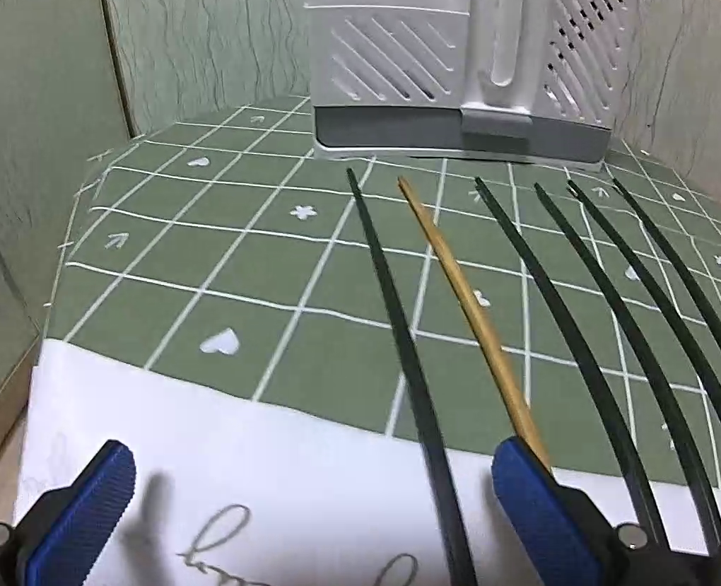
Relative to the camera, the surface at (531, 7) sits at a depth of 9 inches.
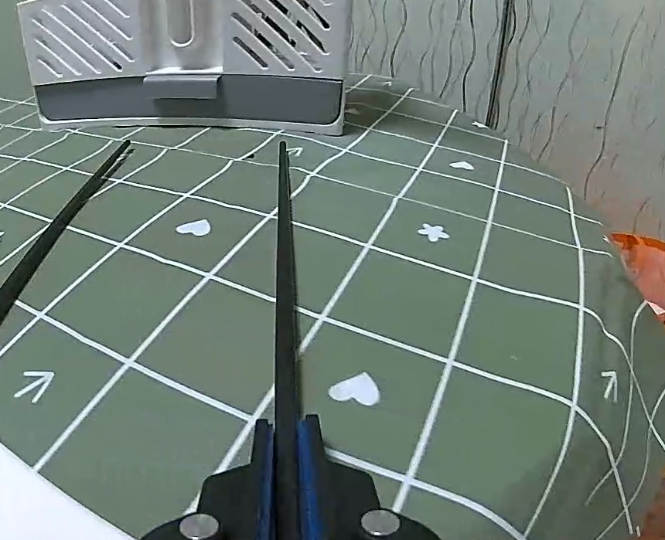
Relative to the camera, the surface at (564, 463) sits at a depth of 5 inches.
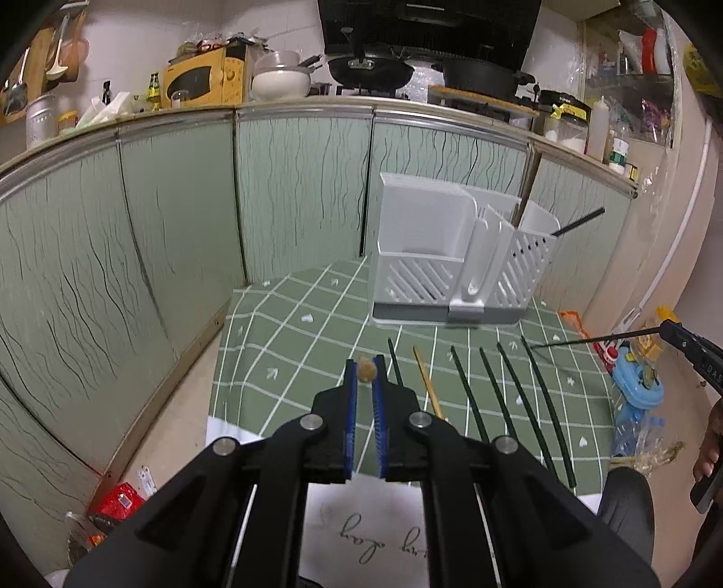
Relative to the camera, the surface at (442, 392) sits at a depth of 11 inches.
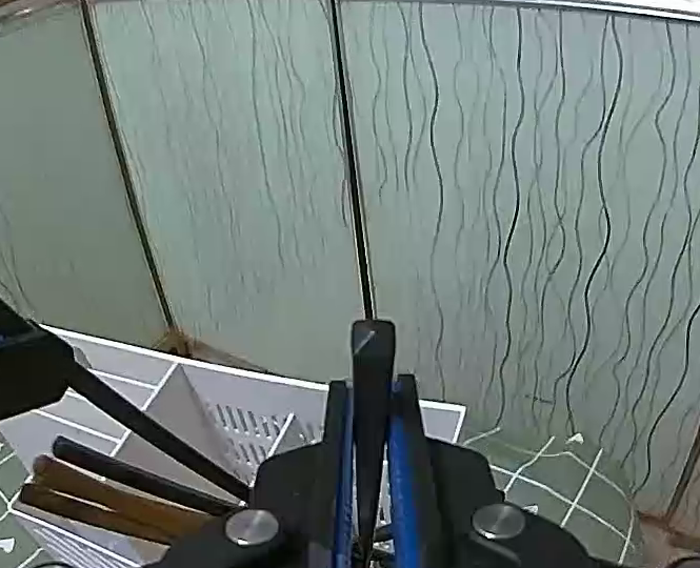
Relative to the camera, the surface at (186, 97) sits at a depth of 32 inches.
